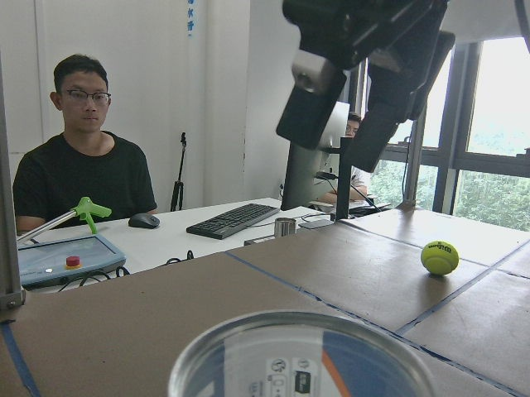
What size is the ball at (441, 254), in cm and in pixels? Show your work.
True span ≈ 6.5 cm
Endpoints: (427, 269), (452, 245)
Apparent span = √((452 − 427)² + (269 − 245)²) = 35 px
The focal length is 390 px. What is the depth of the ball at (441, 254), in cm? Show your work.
Distance from the camera = focal length × true span / apparent span = 390 × 6.5 / 35 = 72.4 cm
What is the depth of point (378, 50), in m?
0.26
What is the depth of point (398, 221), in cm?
115.3
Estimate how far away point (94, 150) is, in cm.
134.6
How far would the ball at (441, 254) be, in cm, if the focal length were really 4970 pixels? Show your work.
Distance from the camera = focal length × true span / apparent span = 4970 × 6.5 / 35 = 923.0 cm
